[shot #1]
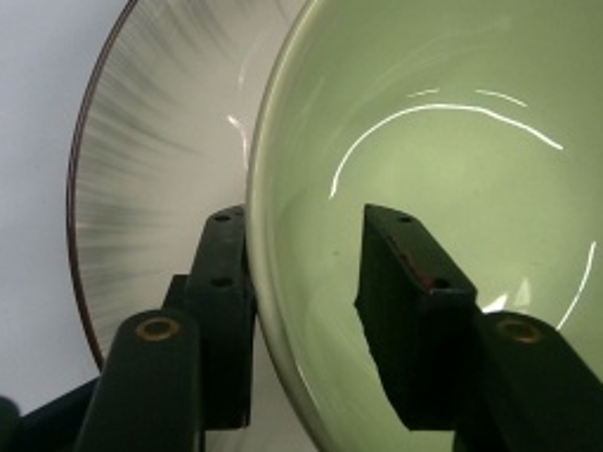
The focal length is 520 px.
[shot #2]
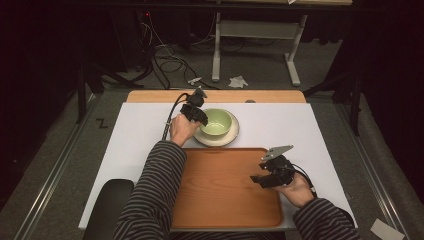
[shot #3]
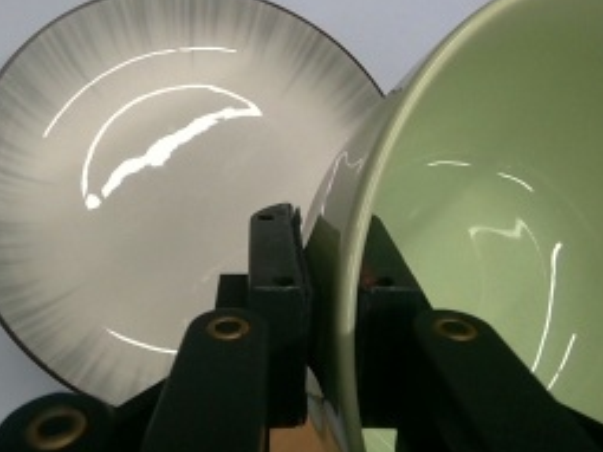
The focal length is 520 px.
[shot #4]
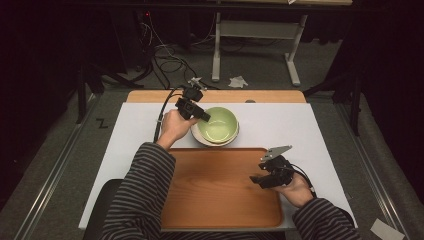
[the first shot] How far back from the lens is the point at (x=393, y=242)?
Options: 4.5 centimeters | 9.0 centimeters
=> 9.0 centimeters
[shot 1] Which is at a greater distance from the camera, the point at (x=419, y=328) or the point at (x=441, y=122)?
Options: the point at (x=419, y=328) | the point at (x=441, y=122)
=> the point at (x=441, y=122)
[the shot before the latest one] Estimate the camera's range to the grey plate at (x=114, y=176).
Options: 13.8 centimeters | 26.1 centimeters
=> 26.1 centimeters
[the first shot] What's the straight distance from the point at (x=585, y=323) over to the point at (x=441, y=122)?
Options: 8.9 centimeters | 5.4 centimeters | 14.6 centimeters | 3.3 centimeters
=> 8.9 centimeters
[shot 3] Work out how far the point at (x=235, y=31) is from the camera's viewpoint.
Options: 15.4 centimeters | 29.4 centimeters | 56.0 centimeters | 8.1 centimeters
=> 29.4 centimeters
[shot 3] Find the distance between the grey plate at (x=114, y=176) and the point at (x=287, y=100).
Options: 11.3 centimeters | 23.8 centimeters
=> 11.3 centimeters
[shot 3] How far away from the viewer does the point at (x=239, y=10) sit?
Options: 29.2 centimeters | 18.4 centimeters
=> 29.2 centimeters
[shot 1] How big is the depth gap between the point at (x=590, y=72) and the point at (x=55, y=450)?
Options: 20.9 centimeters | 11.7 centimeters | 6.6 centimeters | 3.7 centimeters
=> 11.7 centimeters
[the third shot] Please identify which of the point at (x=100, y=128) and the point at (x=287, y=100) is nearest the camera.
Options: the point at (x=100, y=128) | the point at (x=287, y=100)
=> the point at (x=100, y=128)
